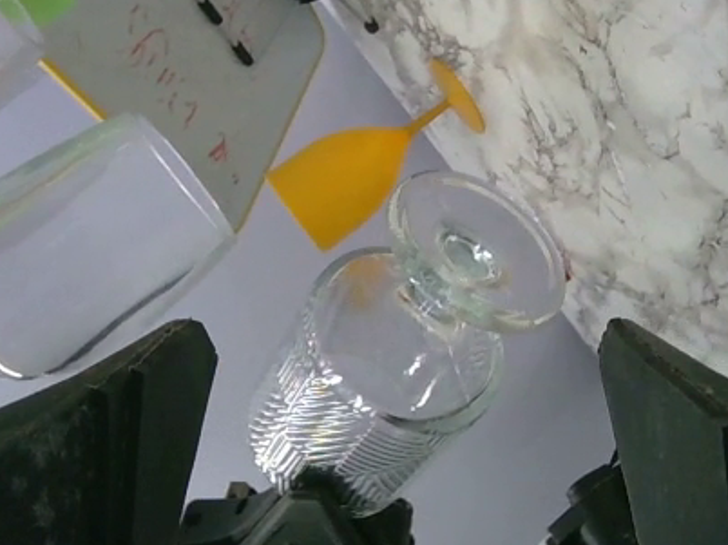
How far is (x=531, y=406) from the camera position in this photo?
85.2 centimetres

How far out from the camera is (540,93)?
15.93 inches

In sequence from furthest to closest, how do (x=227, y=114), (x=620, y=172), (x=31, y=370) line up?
(x=227, y=114), (x=620, y=172), (x=31, y=370)

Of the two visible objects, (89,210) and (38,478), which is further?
(89,210)

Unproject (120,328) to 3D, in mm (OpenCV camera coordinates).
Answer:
(-82, 19, 250)

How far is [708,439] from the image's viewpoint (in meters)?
0.087

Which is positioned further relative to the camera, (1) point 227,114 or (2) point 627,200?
(1) point 227,114

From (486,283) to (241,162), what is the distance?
57.6 cm

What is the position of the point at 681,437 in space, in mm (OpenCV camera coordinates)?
(45, 23, 98)

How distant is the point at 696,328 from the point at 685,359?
0.363 m

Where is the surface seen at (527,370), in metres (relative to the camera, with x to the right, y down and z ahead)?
(0.200, 0.119, 0.856)

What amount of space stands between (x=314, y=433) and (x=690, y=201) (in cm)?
21.2

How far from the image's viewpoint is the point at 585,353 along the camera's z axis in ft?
2.799

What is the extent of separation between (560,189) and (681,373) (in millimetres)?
414

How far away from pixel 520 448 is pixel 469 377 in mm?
680

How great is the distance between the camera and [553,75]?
1.209ft

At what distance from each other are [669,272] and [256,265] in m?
0.582

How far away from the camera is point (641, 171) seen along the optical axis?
1.145ft

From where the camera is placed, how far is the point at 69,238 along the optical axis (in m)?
0.227

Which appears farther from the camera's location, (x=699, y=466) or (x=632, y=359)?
(x=632, y=359)

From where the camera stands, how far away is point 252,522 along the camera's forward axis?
283 millimetres

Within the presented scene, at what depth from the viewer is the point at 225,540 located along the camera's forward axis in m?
0.299

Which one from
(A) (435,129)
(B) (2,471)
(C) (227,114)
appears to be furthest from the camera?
(A) (435,129)
